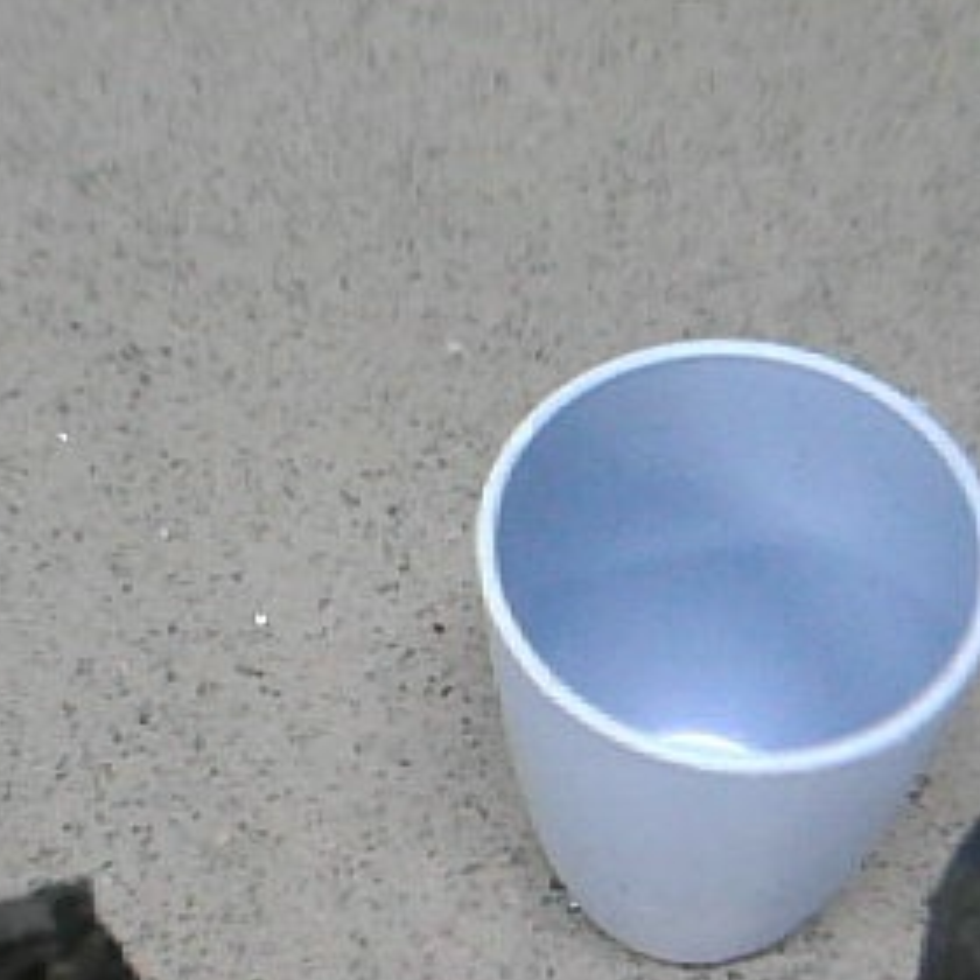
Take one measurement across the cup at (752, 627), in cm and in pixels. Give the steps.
Actual span ~ 10.1 cm
Edges: (700, 342), (805, 917)
Span in pixels = sqrt((805 - 700)**2 + (917 - 342)**2) = 585 px
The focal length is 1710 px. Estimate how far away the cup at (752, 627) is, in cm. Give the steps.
Distance from the camera = focal length * actual span / span in pixels = 1710 * 10.1 / 585 = 29.5 cm
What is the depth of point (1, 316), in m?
0.424
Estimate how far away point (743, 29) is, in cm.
48.5
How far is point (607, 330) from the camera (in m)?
0.422
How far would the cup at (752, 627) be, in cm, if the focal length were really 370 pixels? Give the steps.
Distance from the camera = focal length * actual span / span in pixels = 370 * 10.1 / 585 = 6.4 cm
